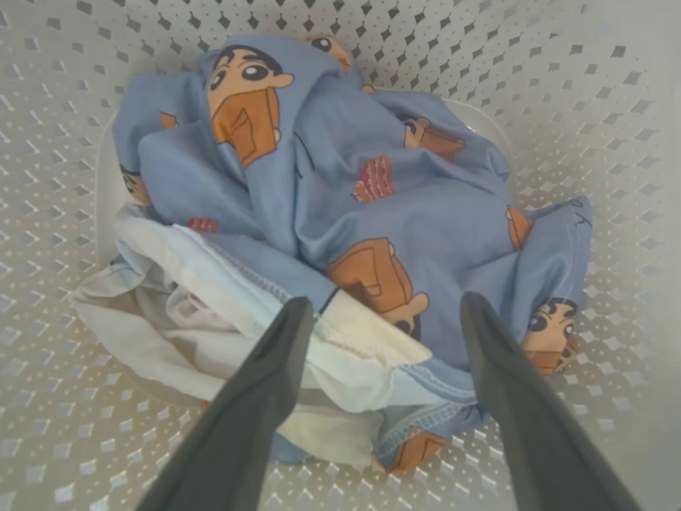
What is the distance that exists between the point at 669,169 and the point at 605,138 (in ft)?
0.081

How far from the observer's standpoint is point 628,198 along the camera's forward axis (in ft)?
0.414

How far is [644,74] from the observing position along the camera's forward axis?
10.9cm

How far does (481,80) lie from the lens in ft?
0.520

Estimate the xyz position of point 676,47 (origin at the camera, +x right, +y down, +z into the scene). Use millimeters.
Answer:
(104, -65, 100)

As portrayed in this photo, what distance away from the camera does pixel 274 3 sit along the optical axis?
0.141 meters

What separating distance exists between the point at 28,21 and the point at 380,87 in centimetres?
13.4

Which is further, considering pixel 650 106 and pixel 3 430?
pixel 3 430

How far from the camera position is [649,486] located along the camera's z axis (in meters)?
0.110

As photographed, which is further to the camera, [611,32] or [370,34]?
[370,34]

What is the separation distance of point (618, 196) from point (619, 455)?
0.305 ft

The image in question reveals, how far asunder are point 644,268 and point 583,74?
2.97 inches

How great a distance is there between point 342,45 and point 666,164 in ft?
0.438

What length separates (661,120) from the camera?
109mm

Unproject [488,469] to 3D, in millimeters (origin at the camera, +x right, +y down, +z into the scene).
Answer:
(57, 84, 144)

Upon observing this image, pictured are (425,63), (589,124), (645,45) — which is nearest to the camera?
(645,45)

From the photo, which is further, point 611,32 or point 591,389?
point 591,389

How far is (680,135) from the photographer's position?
0.105 meters

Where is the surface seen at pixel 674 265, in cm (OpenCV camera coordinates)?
(11.3, 0.4, 11.4)

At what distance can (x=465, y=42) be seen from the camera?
14.9 cm

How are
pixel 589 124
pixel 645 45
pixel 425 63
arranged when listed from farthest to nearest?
pixel 425 63, pixel 589 124, pixel 645 45

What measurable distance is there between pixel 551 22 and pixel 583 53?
1.7 centimetres

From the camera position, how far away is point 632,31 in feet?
0.352
